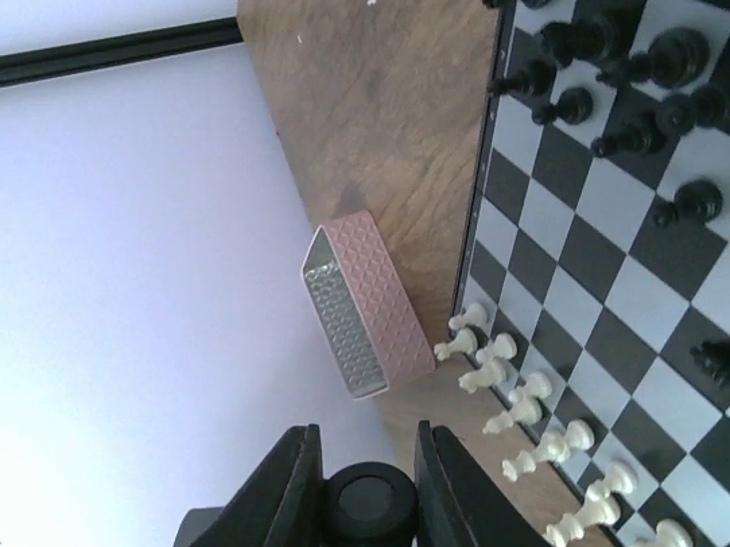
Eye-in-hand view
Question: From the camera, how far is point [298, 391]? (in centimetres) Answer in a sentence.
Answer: Relative to the camera, point [298, 391] sits at a depth of 76.3 centimetres.

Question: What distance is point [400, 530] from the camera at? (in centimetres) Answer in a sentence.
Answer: In this image, the depth of point [400, 530] is roughly 8.1 centimetres.

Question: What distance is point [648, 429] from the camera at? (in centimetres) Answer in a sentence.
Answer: Point [648, 429] sits 24.4 centimetres from the camera.

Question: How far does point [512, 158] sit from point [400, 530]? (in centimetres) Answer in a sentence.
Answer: Measured in 3D, the distance from point [400, 530] to point [512, 158] is 22.6 centimetres.

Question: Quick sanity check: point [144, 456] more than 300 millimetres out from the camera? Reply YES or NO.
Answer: YES

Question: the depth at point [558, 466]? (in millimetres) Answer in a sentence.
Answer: From where the picture was taken, point [558, 466] is about 328 millimetres away.

